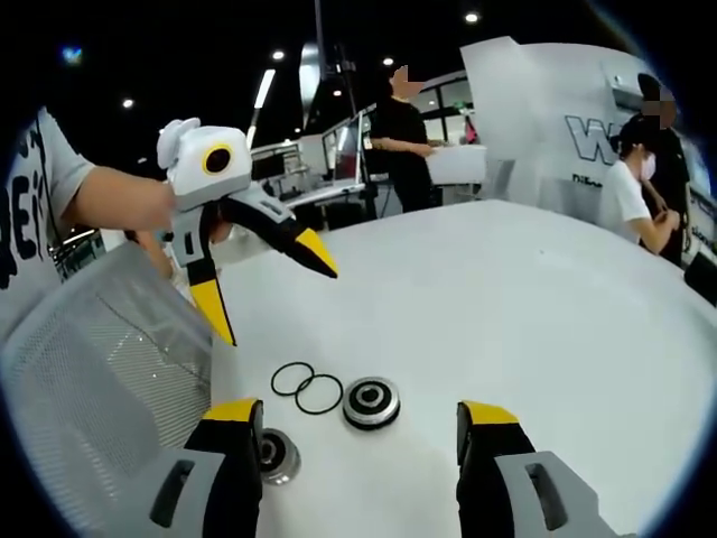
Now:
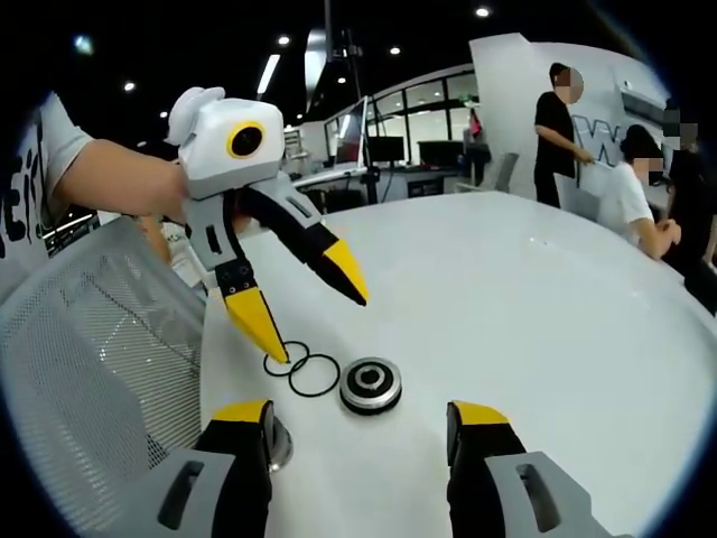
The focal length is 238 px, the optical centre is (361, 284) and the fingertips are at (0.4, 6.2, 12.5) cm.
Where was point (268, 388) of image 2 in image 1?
[275, 406]
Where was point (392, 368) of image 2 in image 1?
[390, 386]
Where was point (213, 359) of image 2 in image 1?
[222, 378]
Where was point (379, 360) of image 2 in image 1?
[378, 379]
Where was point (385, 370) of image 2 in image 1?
[384, 388]
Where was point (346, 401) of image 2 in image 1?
[349, 418]
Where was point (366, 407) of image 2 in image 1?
[368, 423]
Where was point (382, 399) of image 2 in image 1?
[382, 415]
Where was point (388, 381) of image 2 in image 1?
[386, 399]
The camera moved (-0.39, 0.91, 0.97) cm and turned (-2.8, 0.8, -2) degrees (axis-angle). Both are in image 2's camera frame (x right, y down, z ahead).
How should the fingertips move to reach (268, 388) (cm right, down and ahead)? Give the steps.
In image 1: (275, 406)
Lens distortion: too large to triangulate
Depth: about 16.4 cm
Right of the camera: about -7.3 cm
Down from the camera: about 8.1 cm
Offset = (right, down, depth) - fingertips = (-7.3, 8.1, 16.4) - (0.4, 6.2, 12.5) = (-7.7, 1.9, 3.9) cm
Between the fingers? no
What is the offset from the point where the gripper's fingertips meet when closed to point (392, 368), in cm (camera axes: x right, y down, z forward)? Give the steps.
In image 1: (390, 386)
Lens distortion: small
Without the rotation = (390, 386) rotated by (2.8, -0.8, 2) degrees = (383, 373)
Parallax in x = 383 - 392 = -9 px, too small to triangulate
Depth: about 15.0 cm
Right of the camera: about 2.1 cm
Down from the camera: about 5.5 cm
Offset = (right, down, depth) - fingertips = (2.1, 5.5, 15.0) - (0.4, 6.2, 12.5) = (1.7, -0.7, 2.5) cm
Between the fingers? no
